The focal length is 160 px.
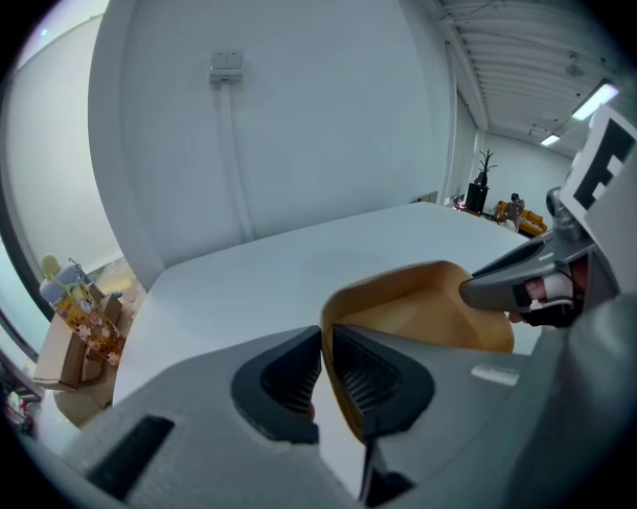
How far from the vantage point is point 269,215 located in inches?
19.17

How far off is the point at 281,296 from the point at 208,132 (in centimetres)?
44.1

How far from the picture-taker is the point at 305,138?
1.430 feet

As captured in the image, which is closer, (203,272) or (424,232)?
(203,272)

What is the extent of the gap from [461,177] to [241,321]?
4.211 m

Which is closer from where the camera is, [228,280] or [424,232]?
[228,280]

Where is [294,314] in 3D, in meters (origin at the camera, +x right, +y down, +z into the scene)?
(-0.038, 0.095, 0.242)

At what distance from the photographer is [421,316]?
0.136 m

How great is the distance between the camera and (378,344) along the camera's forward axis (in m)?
0.076

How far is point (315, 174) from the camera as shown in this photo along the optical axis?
1.668 ft

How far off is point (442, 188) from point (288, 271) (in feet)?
6.219

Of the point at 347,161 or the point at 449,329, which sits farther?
the point at 347,161

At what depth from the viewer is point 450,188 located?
83.55 inches

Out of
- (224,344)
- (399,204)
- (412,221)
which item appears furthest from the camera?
(399,204)

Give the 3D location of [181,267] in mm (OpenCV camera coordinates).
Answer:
(-372, 36, 353)

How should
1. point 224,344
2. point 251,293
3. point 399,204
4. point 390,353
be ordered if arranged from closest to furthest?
point 390,353 → point 224,344 → point 251,293 → point 399,204

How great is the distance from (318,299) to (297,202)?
36.7 centimetres

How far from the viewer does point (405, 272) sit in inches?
5.28

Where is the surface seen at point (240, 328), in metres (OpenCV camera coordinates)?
(-0.121, 0.115, 0.218)

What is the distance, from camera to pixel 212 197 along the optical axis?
1.218ft

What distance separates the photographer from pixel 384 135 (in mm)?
598

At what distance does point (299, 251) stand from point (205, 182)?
0.315 m

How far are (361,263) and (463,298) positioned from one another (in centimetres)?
21.6
